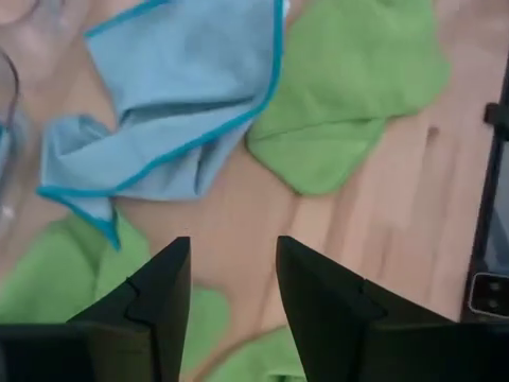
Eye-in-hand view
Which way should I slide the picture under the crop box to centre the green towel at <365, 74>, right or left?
left
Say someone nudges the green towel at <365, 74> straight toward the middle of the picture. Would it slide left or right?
left
